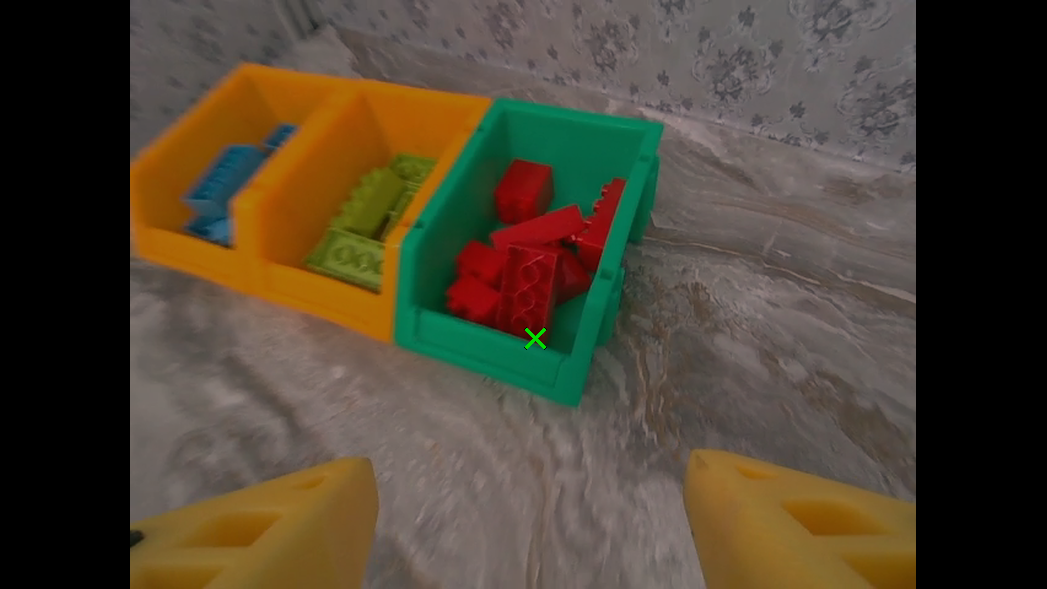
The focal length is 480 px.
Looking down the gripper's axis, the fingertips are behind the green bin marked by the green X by 7.3 inches.
